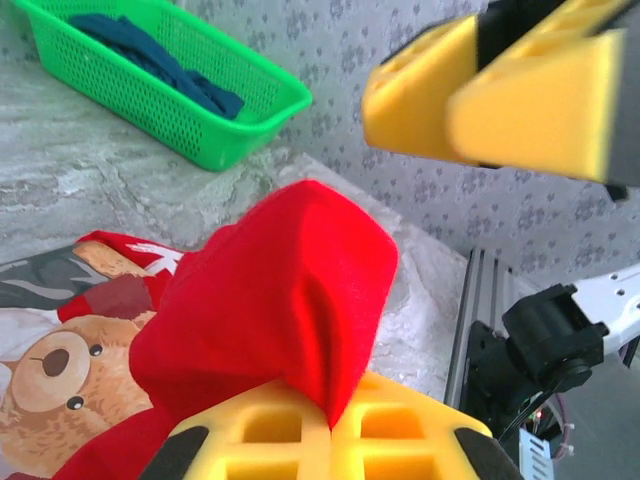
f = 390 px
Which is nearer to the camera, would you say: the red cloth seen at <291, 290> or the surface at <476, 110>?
The red cloth seen at <291, 290>

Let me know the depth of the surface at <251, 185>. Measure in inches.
22.0 inches

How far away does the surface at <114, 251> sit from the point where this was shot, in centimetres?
32.1 centimetres

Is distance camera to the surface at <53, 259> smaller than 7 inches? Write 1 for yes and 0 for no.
0

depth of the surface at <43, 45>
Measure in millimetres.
503 millimetres

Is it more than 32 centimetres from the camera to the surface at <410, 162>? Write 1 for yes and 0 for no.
1

